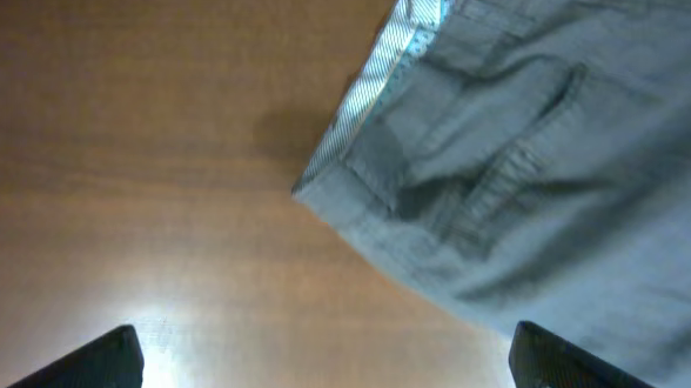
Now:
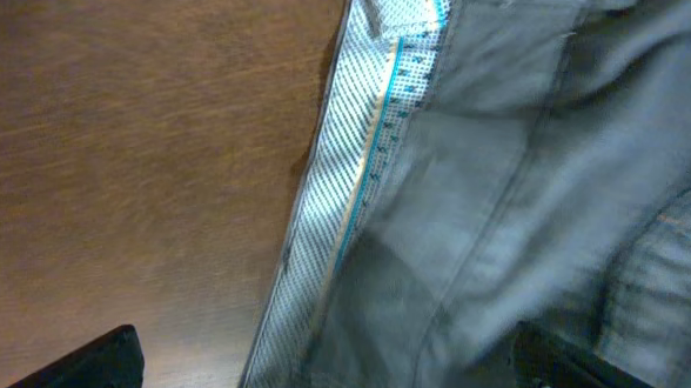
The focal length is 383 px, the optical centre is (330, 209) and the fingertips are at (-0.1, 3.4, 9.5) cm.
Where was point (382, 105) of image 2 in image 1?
[402, 55]
